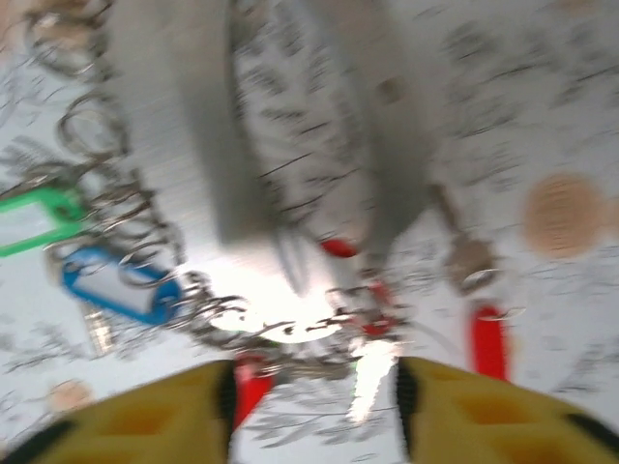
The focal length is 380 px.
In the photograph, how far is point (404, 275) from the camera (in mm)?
169

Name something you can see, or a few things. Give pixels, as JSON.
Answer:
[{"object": "keyring", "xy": [94, 129]}]

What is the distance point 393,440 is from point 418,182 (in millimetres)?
124

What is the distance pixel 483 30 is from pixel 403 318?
12.8 centimetres

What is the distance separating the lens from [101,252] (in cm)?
15.7

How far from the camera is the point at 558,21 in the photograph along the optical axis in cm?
15.7

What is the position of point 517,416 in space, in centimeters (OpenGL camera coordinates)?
(3.5, -3.1, -6.4)

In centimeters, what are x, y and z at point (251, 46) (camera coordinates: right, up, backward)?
(-2.4, 7.4, -15.0)

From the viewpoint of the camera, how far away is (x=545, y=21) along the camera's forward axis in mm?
156

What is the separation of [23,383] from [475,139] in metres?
0.224

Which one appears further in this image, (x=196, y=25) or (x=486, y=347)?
(x=486, y=347)

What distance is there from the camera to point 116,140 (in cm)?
15.1

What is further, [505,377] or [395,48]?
[505,377]

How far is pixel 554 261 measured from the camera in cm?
17.3

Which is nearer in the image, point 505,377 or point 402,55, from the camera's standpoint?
point 402,55

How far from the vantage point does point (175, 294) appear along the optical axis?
0.531ft

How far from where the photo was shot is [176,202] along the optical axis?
0.515 feet

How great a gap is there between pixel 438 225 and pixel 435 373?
9.7 centimetres
